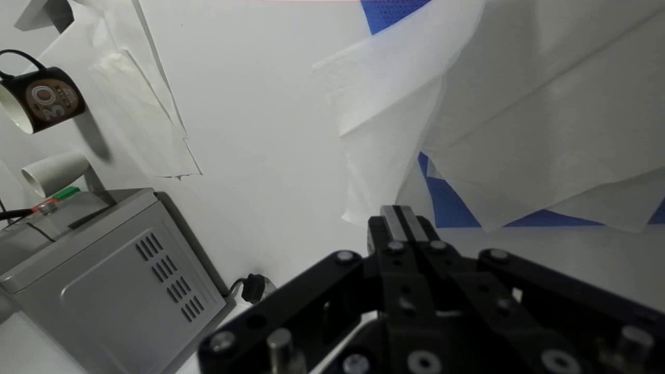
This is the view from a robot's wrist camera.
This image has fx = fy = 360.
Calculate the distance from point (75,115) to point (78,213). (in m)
0.180
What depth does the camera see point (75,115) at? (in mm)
637
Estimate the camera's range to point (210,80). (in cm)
42.1
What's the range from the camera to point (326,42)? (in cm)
31.4
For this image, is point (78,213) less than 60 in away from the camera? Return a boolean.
true
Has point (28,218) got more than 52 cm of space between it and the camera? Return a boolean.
true
